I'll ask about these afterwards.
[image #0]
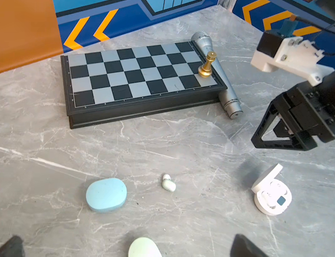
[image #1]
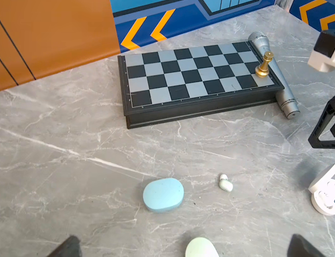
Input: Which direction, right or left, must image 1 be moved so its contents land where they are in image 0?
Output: left
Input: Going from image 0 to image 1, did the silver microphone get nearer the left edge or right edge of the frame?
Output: right edge
